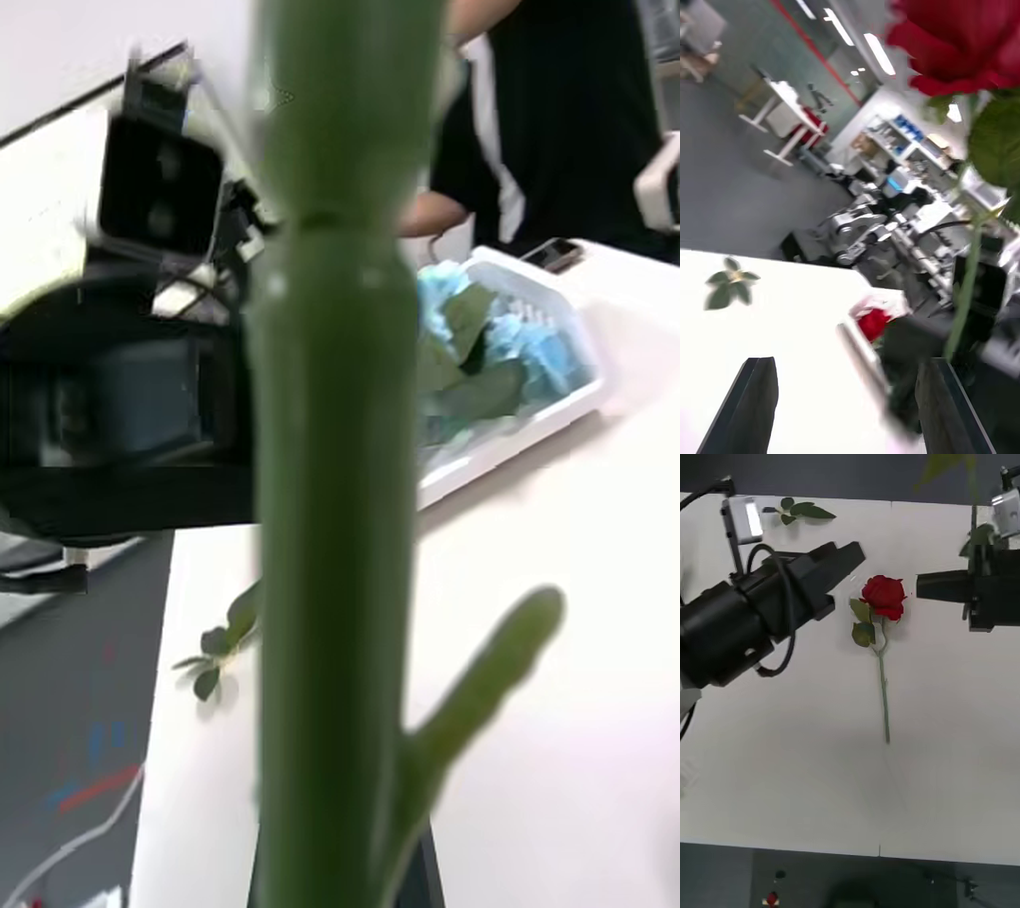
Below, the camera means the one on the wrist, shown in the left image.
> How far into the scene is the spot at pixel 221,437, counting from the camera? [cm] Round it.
18 cm
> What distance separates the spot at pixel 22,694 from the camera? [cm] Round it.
218 cm
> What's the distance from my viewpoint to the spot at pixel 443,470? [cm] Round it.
59 cm
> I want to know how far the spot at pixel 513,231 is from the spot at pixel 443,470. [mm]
873 mm
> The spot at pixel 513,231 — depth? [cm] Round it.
129 cm
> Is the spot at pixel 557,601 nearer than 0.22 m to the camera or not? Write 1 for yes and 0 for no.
0
